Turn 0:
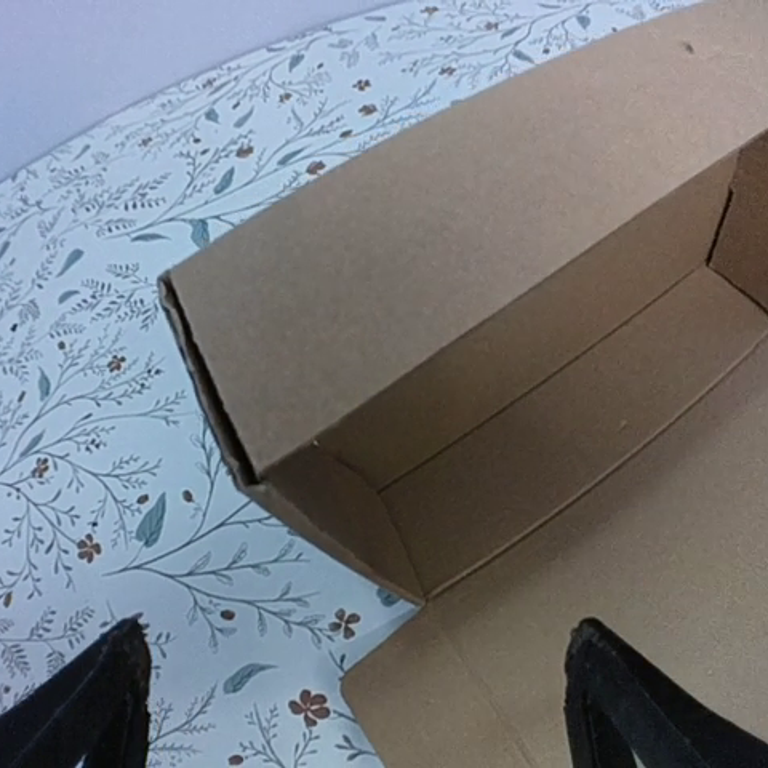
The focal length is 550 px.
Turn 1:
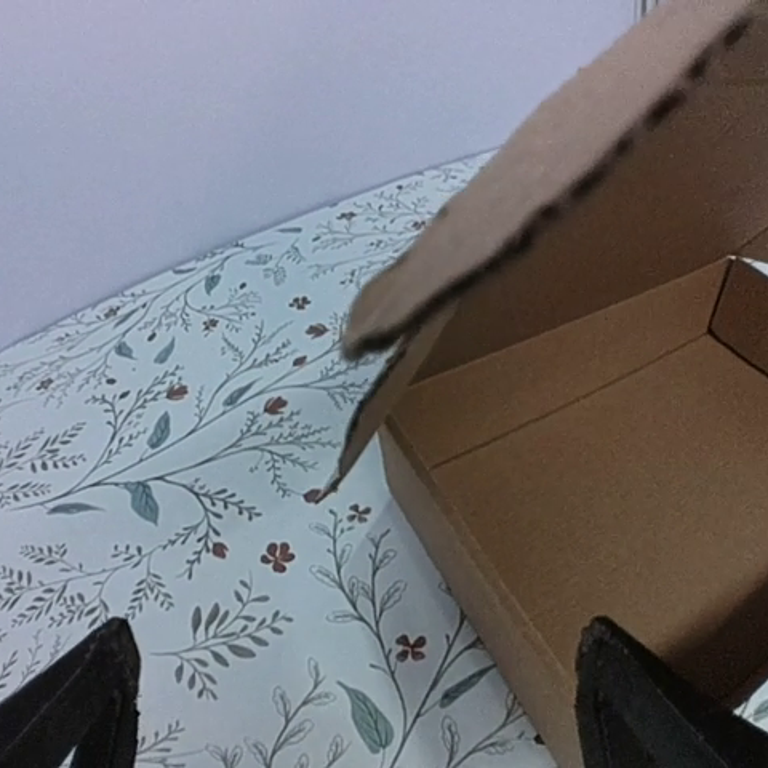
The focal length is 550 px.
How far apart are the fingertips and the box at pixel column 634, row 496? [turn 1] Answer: The separation between the fingertips and the box at pixel column 634, row 496 measures 208mm.
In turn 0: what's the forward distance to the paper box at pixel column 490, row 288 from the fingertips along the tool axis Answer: The remaining forward travel before the fingers are even with the paper box at pixel column 490, row 288 is 31mm.
